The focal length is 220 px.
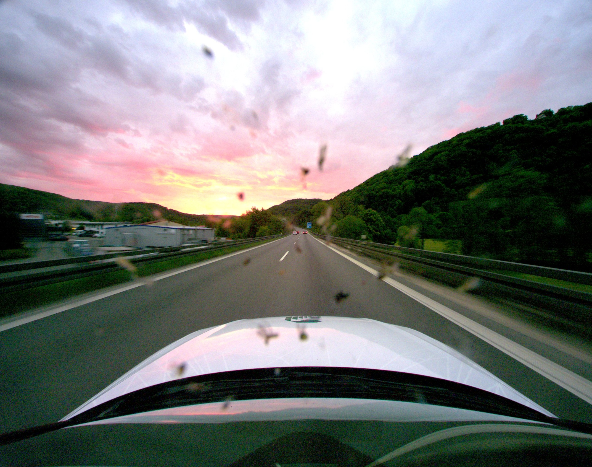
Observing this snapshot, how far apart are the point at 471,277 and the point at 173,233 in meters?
49.6

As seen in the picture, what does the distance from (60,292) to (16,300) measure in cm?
83

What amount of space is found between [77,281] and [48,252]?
5276 cm

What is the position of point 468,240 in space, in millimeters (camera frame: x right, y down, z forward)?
(34901, 1650, 45956)

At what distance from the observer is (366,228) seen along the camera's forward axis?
64784 mm

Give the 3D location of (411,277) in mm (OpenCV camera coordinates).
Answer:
(3828, 1546, 7629)

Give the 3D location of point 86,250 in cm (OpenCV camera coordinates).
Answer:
(-3567, 311, 3702)

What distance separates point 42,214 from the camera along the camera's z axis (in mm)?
68112

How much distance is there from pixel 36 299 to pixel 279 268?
6.85 m

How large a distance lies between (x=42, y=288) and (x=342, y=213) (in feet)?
243

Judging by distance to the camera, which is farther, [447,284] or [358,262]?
[358,262]

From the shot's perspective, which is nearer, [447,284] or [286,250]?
[447,284]

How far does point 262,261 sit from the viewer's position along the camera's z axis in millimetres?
12027

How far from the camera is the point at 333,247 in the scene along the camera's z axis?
22.4 metres

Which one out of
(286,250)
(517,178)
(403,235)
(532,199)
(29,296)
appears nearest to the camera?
(29,296)

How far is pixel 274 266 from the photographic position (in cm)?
1006

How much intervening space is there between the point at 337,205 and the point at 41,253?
7209cm

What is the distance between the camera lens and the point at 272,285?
656 cm

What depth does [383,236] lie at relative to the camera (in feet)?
214

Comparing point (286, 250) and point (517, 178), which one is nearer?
point (286, 250)

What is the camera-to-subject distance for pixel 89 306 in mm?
4783

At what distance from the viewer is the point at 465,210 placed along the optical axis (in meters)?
46.0

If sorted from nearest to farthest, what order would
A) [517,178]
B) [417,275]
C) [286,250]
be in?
1. [417,275]
2. [286,250]
3. [517,178]
